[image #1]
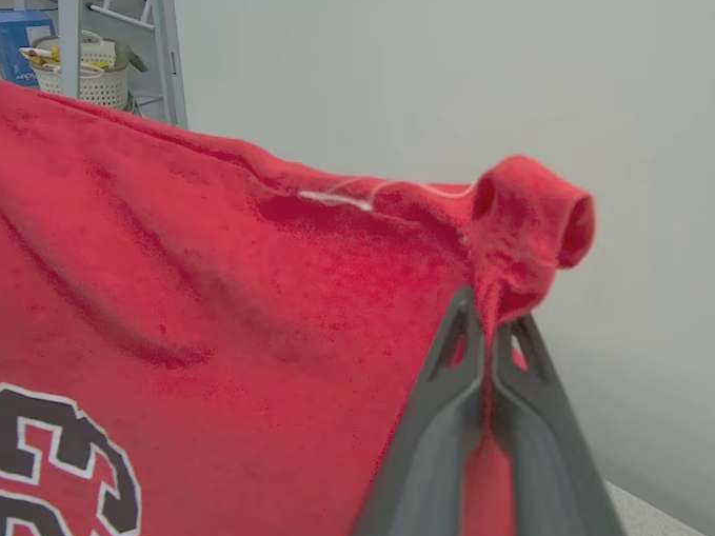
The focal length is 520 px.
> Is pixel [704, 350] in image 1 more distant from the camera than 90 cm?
No
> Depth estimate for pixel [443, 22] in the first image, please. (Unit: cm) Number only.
52.4
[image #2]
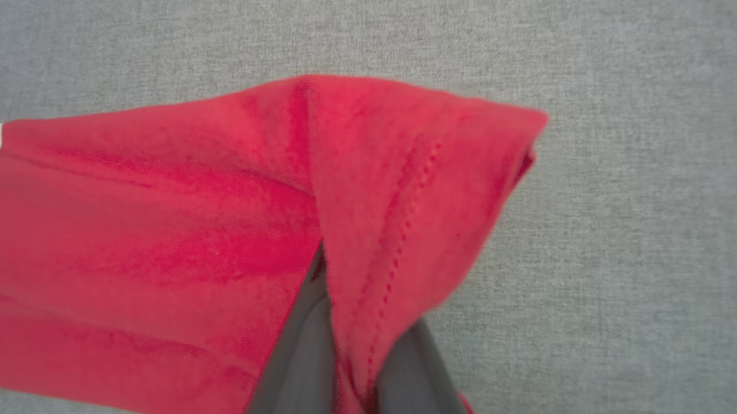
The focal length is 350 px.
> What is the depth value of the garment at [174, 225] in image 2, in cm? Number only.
13.9
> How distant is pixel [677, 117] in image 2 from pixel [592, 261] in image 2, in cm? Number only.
6.2
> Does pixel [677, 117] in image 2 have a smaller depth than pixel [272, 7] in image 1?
Yes
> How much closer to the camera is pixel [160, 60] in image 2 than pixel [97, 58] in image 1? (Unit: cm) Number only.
145.8
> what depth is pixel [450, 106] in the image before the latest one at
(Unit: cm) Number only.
56.2
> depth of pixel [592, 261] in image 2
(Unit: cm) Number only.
12.8
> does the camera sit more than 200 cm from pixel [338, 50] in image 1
No
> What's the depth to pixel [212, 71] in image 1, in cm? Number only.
82.3
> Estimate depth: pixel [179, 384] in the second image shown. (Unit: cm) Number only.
14.3
